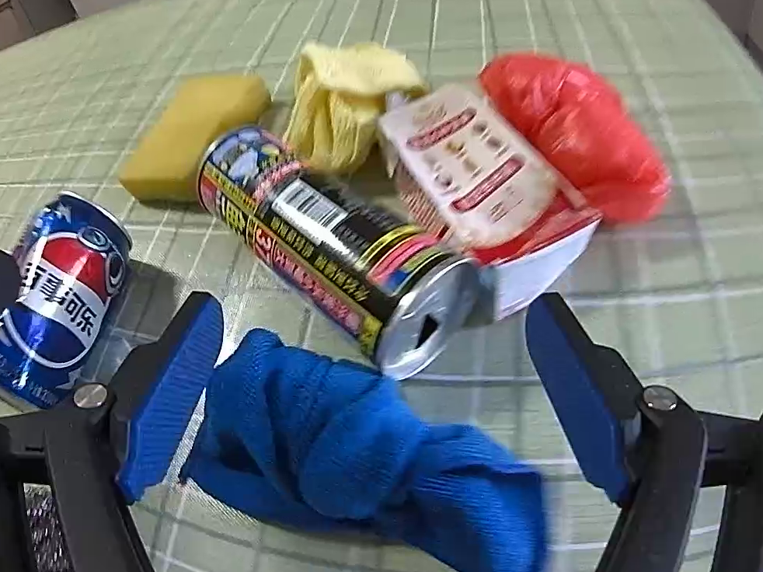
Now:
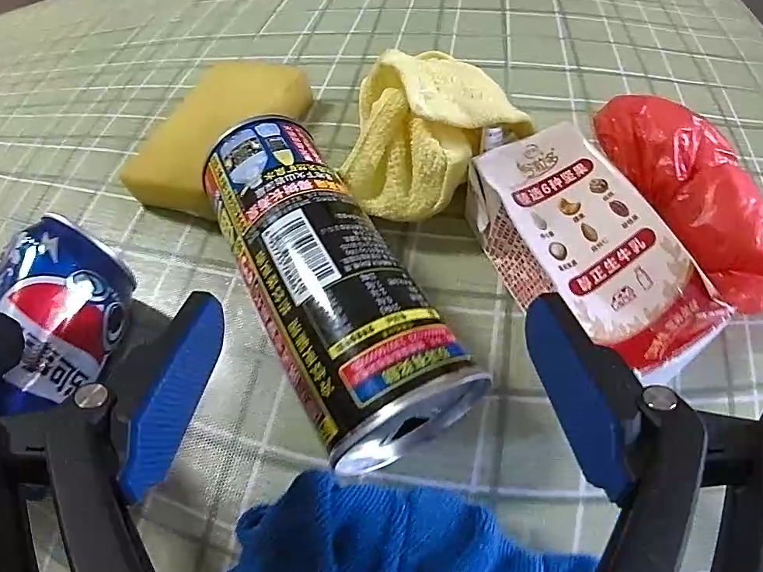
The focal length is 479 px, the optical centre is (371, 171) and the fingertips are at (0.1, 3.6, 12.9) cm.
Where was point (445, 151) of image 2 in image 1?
[355, 116]
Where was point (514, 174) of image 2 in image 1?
[410, 126]
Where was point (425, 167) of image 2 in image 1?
[340, 129]
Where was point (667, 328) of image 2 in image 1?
[537, 233]
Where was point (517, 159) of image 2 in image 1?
[413, 115]
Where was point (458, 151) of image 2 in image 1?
[367, 114]
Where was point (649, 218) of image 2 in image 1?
[519, 147]
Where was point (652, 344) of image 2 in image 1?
[523, 246]
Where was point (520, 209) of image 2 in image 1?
[413, 152]
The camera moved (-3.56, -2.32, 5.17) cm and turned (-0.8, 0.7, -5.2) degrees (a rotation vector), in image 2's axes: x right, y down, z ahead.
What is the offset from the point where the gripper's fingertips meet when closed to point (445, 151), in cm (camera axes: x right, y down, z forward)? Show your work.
Same point in image 1: (355, 116)
Lens distortion: small
Without the rotation = (355, 116) rotated by (0.8, -0.7, 5.2) degrees = (354, 108)
Disparity in x = 354 - 445 = -91 px
Pixels from centre = 354 - 371 = -17 px
Depth = (focal length * move right - pixels from centre * move ahead) / disparity = (479 * (-3.56) - (-17) * 5.17) / (-91) = (-1705.24 - (-87.89)) / (-91) = -1617.35 / (-91) = 17.8 cm
Right of the camera = (x - centre x) * depth / focal length = (445 - 371) * 17.8 / 479 = 2.7 cm
Down from the camera = (y - centre y) * depth / focal length = (151 - 171) * 17.8 / 479 = -0.7 cm
From the fingertips = (right, down, depth) - fingertips = (2.7, -0.7, 17.8) - (0.1, 3.6, 12.9) = (2.6, -4.3, 4.9) cm
Between the fingers? no
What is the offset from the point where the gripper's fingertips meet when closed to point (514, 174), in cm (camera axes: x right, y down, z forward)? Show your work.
Same point in image 1: (410, 126)
Lens distortion: small
Without the rotation = (410, 126) rotated by (0.8, -0.7, 5.2) degrees = (408, 123)
Disparity in x = 408 - 514 = -106 px
Pixels from centre = 408 - 371 = 37 px
Depth = (focal length * move right - pixels from centre * move ahead) / disparity = (479 * (-3.56) - 37 * 5.17) / (-106) = (-1705.24 - 191.29) / (-106) = -1896.53 / (-106) = 17.9 cm
Right of the camera: about 5.5 cm
Down from the camera: about 0.1 cm
From the fingertips = (right, down, depth) - fingertips = (5.5, 0.1, 17.9) - (0.1, 3.6, 12.9) = (5.4, -3.5, 5.0) cm
Between the fingers? no
